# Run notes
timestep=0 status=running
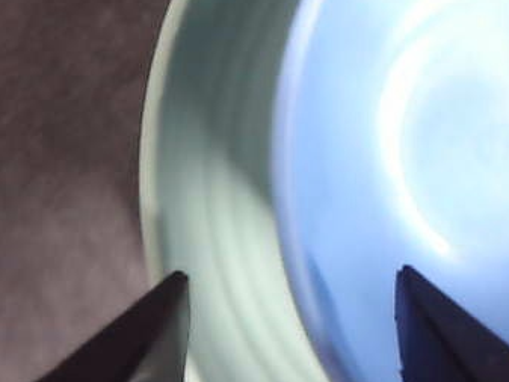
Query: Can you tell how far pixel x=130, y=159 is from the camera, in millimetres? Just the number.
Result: 161
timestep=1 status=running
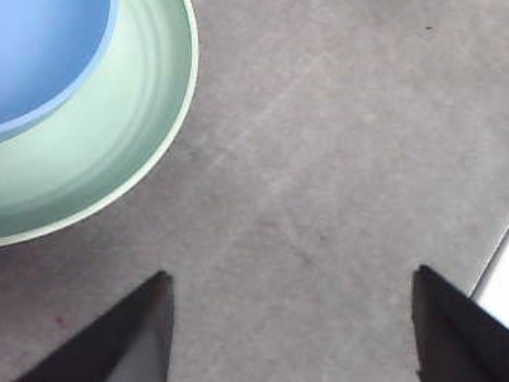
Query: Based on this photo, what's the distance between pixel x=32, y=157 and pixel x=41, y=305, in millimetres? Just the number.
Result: 61
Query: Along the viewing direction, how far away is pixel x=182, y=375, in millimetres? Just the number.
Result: 304
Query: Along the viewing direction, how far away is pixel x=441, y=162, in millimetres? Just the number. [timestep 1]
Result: 388
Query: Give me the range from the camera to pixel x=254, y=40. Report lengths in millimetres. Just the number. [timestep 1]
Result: 372
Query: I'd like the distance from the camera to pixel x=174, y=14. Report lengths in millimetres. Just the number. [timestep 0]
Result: 137
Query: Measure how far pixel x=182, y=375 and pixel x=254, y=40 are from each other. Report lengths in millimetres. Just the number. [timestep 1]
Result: 177
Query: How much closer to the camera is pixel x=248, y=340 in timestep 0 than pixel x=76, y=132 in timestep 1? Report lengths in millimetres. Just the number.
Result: 136
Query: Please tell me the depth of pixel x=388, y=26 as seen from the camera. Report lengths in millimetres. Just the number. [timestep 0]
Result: 151
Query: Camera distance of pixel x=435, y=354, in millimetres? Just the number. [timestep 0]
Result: 97
